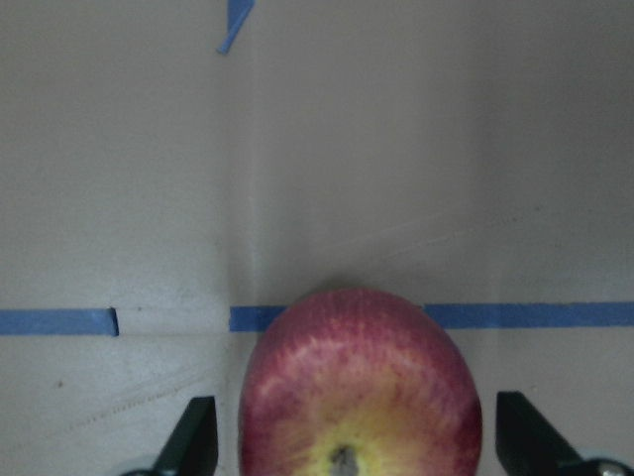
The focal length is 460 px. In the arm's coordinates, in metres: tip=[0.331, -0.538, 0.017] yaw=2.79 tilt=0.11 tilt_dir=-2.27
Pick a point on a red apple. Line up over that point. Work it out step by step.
Red apple: at (359, 388)
Spot straight below the gripper: (352, 403)
Error right in the picture: about -0.002 m
Error up in the picture: about 0.020 m
Picture right, in the arm's axes = (cos(yaw), sin(yaw)) = (cos(2.79), sin(2.79)) = (-0.939, 0.344)
Picture up, in the arm's axes = (-sin(yaw), cos(yaw)) = (-0.344, -0.939)
Move = error right * picture right + error up * picture up = -0.002 * (-0.939, 0.344) + 0.020 * (-0.344, -0.939) = (-0.005, -0.019) m
New position = tip + move = (0.331, -0.538) + (-0.005, -0.019) = (0.326, -0.557) m
Length of the move = sqrt((-0.005)^2 + (-0.019)^2) = 0.01965 m
Lined up before moving (within 0.02 m)? 0.01965 < 0.02, so yes
